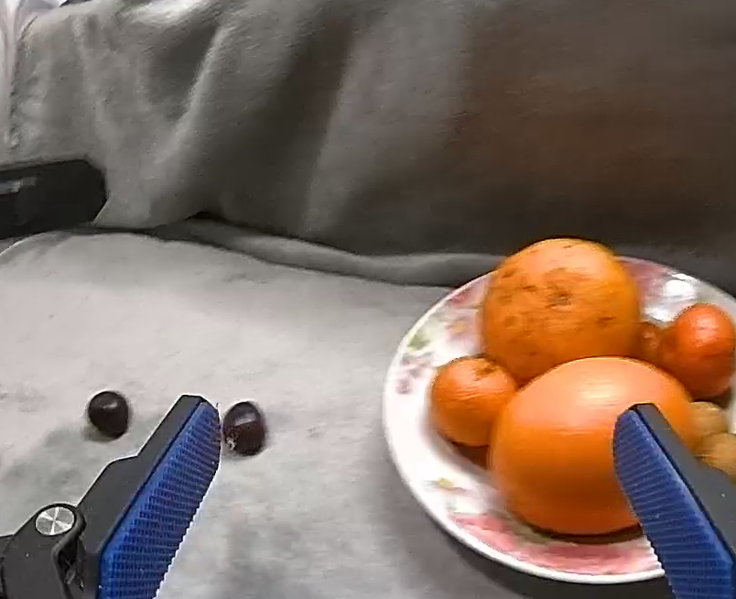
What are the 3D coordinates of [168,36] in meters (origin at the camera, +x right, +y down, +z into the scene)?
(-0.126, -0.158, 0.305)

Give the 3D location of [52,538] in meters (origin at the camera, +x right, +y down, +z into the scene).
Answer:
(-0.049, 0.038, 0.072)

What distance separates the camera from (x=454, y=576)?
0.193 m

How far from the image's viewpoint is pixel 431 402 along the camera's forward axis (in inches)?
8.70

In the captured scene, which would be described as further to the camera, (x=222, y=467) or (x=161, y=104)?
(x=161, y=104)

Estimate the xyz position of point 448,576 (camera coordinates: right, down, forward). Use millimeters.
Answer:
(28, 105, 193)

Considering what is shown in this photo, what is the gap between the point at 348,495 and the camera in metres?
0.231

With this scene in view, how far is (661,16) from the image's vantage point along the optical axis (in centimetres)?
19.8

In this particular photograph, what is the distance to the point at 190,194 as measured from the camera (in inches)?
15.14

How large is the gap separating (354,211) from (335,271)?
1.76 inches

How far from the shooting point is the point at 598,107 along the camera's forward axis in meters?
0.235

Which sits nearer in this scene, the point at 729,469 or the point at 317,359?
the point at 729,469

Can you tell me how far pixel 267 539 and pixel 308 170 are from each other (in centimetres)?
22.4

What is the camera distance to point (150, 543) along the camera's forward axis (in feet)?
0.275

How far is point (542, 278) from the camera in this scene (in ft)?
0.735

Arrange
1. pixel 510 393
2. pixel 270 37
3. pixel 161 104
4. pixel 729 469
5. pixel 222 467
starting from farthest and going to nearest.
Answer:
pixel 161 104 → pixel 270 37 → pixel 222 467 → pixel 510 393 → pixel 729 469

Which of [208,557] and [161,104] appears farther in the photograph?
[161,104]

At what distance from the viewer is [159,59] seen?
32.0 centimetres

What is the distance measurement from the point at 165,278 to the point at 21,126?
0.208 meters

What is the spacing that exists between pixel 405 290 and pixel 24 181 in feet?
0.801

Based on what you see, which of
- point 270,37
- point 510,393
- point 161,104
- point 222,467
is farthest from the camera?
point 161,104

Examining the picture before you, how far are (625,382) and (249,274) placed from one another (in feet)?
0.860

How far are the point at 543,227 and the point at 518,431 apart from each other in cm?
15.0
